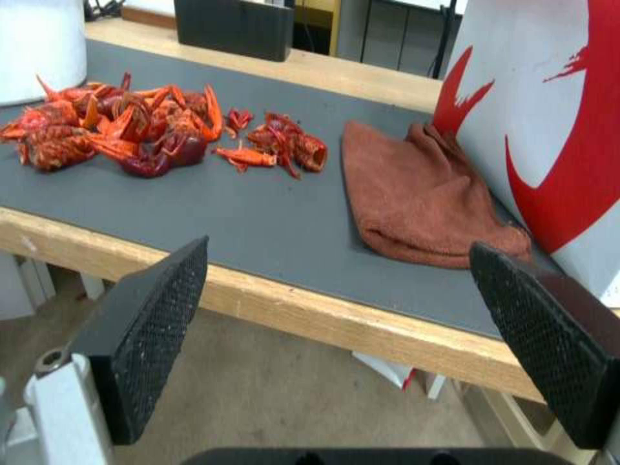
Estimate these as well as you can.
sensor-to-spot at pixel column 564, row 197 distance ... 265 mm
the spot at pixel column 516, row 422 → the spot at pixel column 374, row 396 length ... 423 mm
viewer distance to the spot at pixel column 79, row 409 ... 58 mm
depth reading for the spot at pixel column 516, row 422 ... 935 mm
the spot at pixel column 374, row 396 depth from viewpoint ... 1099 mm
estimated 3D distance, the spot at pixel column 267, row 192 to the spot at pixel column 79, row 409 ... 245 mm
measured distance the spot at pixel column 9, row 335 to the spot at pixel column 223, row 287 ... 1292 mm
